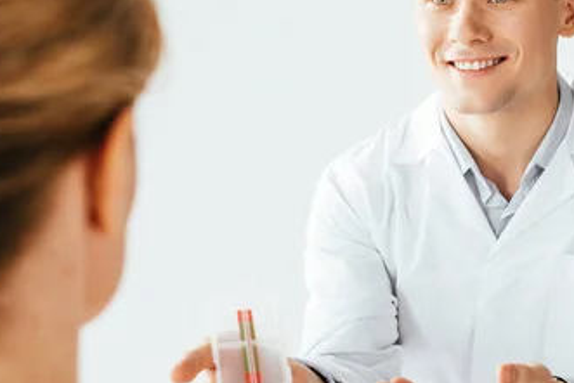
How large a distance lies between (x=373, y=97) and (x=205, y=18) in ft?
1.32

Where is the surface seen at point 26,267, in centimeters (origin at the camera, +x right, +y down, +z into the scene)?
(-14, 4, 73)

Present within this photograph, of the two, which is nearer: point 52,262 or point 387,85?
point 52,262

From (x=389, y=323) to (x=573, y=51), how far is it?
39.4 inches

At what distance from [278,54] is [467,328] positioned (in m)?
1.00

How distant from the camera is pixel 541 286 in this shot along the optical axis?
6.40ft

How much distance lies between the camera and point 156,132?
286 centimetres

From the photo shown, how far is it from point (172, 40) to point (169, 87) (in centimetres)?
11

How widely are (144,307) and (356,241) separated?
1.01 m

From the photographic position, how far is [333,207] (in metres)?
2.06

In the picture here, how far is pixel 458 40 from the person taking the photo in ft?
6.53

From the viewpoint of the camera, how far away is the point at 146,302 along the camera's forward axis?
293cm

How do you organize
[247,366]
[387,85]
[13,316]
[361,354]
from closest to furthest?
[13,316]
[247,366]
[361,354]
[387,85]

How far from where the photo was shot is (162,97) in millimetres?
2820

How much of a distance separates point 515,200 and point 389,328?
0.96 ft

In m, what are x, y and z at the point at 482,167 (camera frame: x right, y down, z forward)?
(0.32, -0.04, 2.08)

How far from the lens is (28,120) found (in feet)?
2.24

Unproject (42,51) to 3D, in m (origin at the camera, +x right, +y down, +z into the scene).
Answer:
(-0.13, -0.07, 0.67)

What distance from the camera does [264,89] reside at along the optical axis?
9.23 ft

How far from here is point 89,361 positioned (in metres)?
2.96

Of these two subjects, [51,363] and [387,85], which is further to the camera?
[387,85]

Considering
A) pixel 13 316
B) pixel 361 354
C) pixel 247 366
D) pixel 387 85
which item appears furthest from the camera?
pixel 387 85
